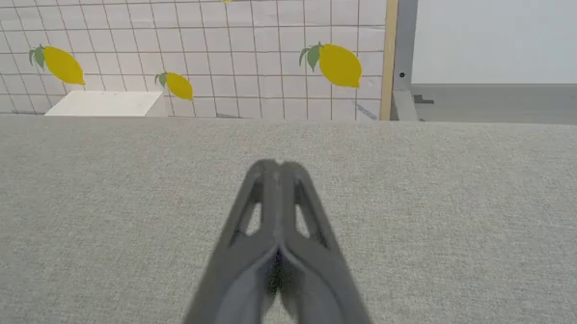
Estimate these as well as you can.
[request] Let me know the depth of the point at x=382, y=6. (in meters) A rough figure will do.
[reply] 0.85
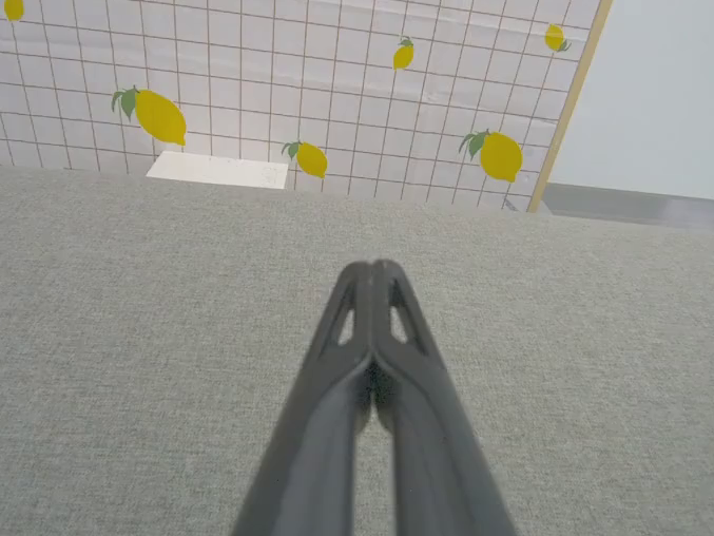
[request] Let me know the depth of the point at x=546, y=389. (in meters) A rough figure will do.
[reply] 0.25
